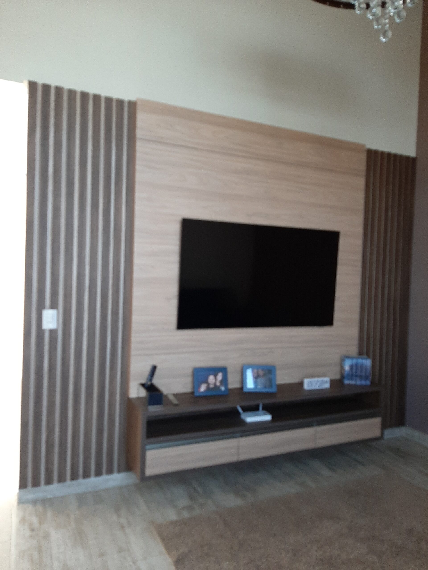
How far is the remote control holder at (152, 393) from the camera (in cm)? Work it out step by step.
Edge pixels: (150, 382), (159, 405)
Physical size ~ 14.9 cm
Size in pixels = sqrt((159 - 150)**2 + (405 - 382)**2) = 25 px
Focal length ~ 430 px
Distance = focal length * physical size / size in pixels = 430 * 14.9 / 25 = 256.3 cm
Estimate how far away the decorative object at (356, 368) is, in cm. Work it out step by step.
Edge pixels: (341, 370), (371, 370)
Physical size ~ 23.6 cm
Size in pixels = 371 - 341 = 30 px
Distance = focal length * physical size / size in pixels = 430 * 23.6 / 30 = 338.3 cm
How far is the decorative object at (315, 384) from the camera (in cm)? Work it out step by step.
Edge pixels: (303, 384), (330, 382)
Physical size ~ 19.9 cm
Size in pixels = sqrt((330 - 303)**2 + (384 - 382)**2) = 27 px
Distance = focal length * physical size / size in pixels = 430 * 19.9 / 27 = 316.9 cm
